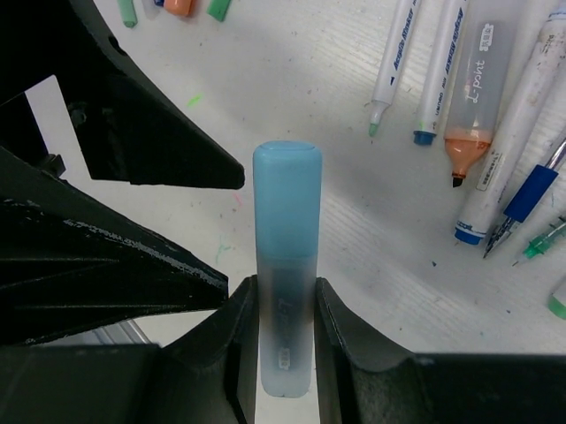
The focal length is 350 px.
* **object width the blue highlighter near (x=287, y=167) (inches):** 0.9
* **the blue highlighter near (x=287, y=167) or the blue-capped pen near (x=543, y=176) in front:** blue highlighter
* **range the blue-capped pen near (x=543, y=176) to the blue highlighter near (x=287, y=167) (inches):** 5.4
